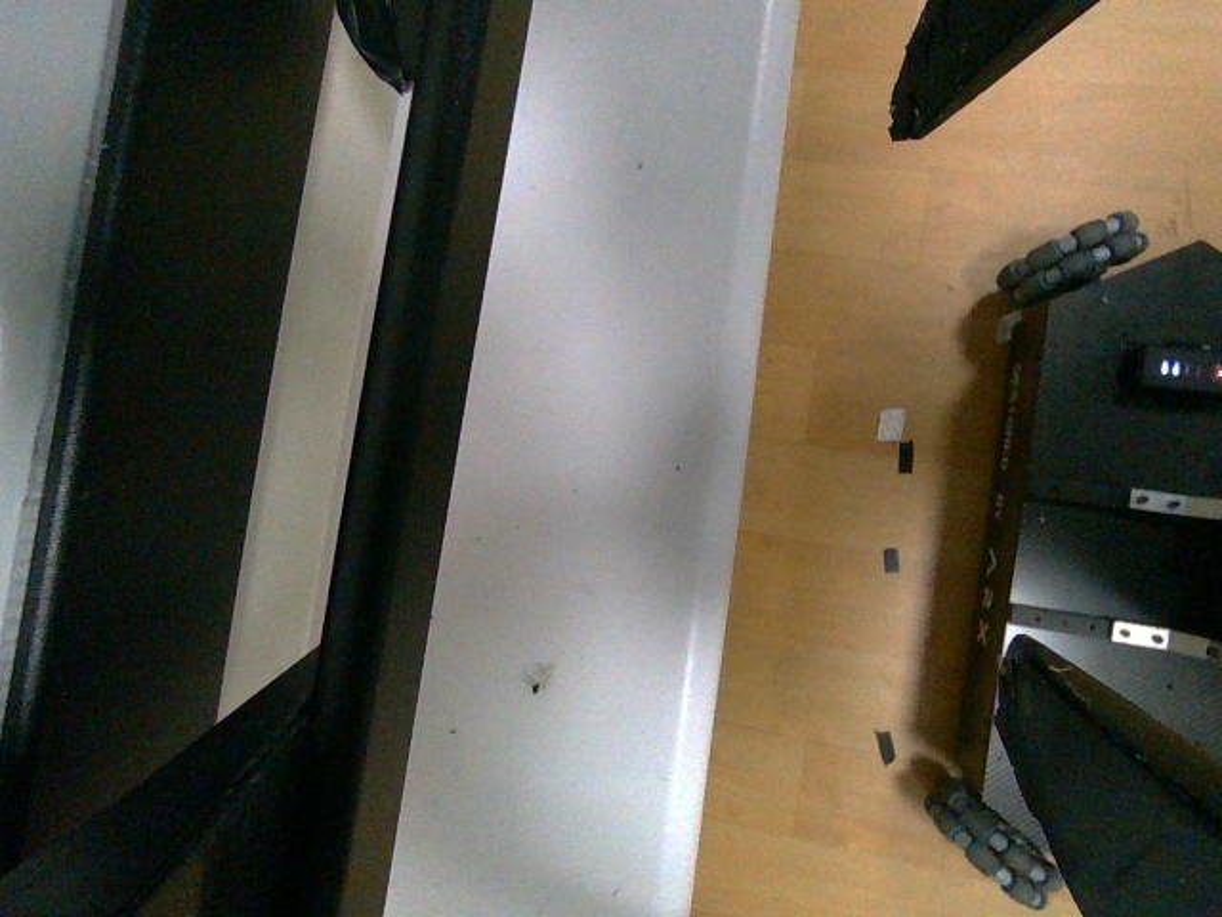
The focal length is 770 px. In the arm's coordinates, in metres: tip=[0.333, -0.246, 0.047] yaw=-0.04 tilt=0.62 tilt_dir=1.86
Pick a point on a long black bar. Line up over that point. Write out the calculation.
Long black bar: at (411, 480)
Going straight down, the gripper lands at: (731, 566)
Offset right in the image ≈ -0.023 m
Offset up in the image ≈ 0.018 m
Image right, in the arm's axes = (cos(yaw), sin(yaw)) = (cos(-0.04), sin(-0.04)) = (0.999, -0.040)
Image up, in the arm's axes = (-sin(yaw), cos(yaw)) = (0.040, 0.999)
Move = offset right × image right + offset up × image up = -0.023 × (0.999, -0.040) + 0.018 × (0.040, 0.999) = (-0.022, 0.019) m
New position = tip + move = (0.333, -0.246) + (-0.022, 0.019) = (0.311, -0.227) m
Distance to move = √((-0.022)² + 0.019²) = 0.029 m
Lined up before moving (within 0.02 m)? 0.029 ≥ 0.02, so no
